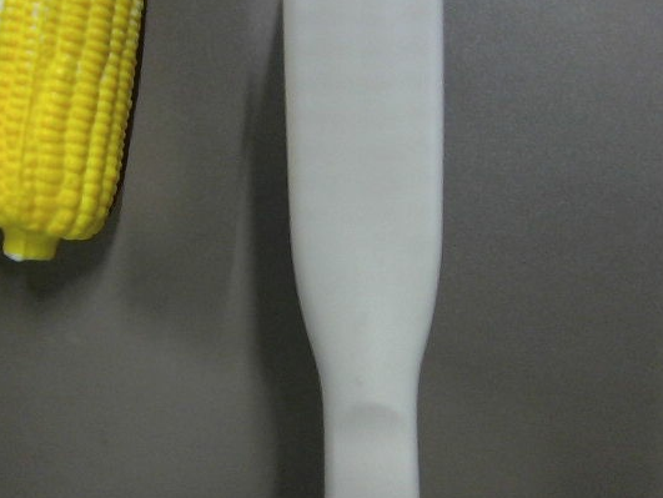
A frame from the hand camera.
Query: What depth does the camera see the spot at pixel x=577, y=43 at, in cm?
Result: 21.1
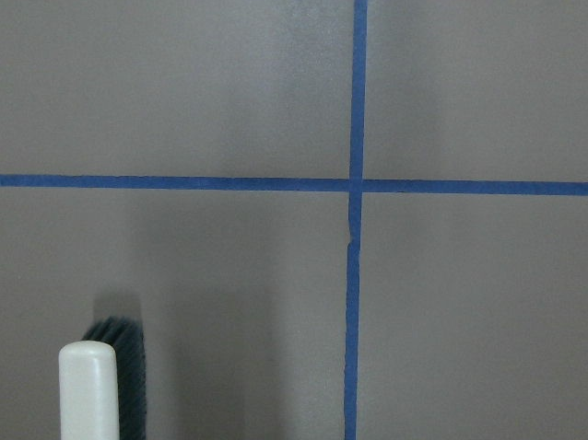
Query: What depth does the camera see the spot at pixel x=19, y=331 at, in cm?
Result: 34.8
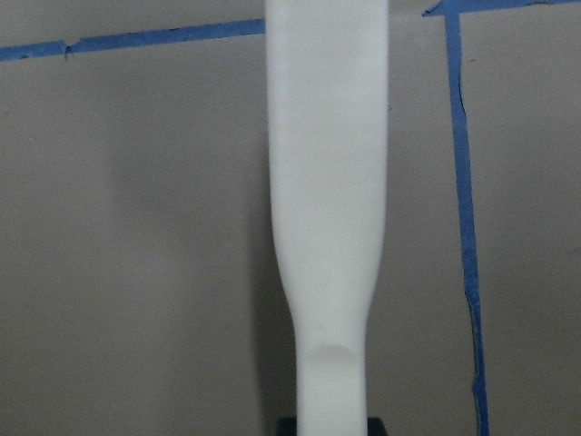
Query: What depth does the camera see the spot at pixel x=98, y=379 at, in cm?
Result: 30.0
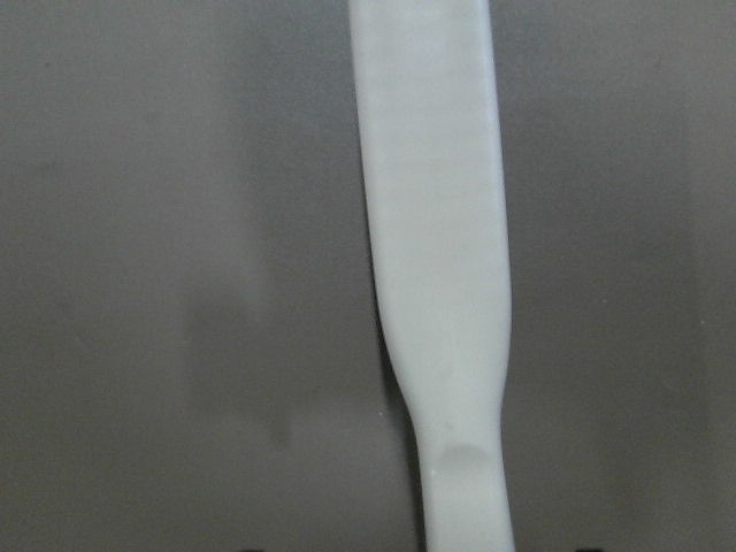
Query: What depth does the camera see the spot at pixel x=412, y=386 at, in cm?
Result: 19.9
